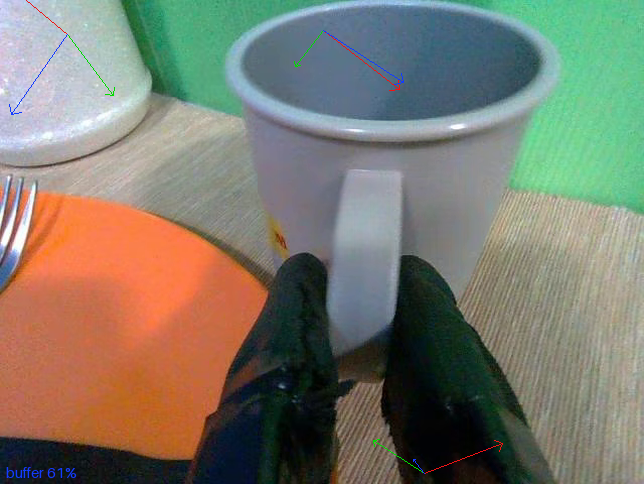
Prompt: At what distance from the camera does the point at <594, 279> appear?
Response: 0.164 m

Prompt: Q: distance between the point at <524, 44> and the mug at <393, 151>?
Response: 0.075 m

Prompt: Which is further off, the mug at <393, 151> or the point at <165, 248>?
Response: the point at <165, 248>

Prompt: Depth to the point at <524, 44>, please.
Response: 0.124 m

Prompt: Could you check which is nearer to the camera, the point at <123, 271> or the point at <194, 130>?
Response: the point at <123, 271>

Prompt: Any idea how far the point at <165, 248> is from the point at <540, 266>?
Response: 0.159 m

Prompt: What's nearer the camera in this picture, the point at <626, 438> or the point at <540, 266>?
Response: the point at <626, 438>

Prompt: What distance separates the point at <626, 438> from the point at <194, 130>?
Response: 0.247 m

